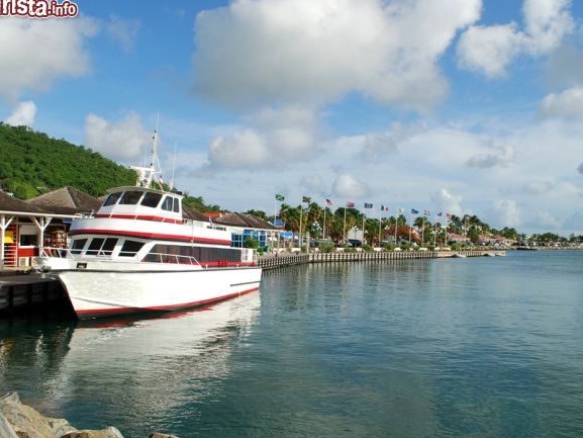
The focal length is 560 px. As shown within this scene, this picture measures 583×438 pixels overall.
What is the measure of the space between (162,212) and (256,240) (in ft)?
126

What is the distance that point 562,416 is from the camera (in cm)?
1305

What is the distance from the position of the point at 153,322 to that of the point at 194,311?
150 inches

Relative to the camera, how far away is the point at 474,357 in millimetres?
18842

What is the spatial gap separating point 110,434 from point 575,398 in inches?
462

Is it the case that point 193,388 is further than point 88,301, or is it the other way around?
point 88,301

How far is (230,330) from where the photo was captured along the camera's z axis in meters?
22.8

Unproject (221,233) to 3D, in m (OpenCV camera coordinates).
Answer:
(-3.78, 0.77, 30.42)

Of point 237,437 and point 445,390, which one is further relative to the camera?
point 445,390

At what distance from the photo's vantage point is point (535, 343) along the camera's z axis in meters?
21.5

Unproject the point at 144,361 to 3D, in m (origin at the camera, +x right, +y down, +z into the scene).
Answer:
(-4.50, 4.38, 17.21)

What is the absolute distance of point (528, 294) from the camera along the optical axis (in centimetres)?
3983

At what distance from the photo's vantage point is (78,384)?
14648 mm

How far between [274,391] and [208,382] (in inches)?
76.3

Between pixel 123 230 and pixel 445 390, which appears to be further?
pixel 123 230

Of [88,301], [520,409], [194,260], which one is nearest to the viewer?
[520,409]

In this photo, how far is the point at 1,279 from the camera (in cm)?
2601

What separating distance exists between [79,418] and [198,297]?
15395 millimetres

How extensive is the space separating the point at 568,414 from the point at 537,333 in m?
11.1

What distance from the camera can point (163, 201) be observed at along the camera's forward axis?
25.2 m

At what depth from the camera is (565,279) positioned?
55.2m

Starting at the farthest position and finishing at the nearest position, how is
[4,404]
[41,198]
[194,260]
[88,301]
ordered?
[41,198]
[194,260]
[88,301]
[4,404]

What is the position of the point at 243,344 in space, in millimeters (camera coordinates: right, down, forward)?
(-1751, 4524, 20212)
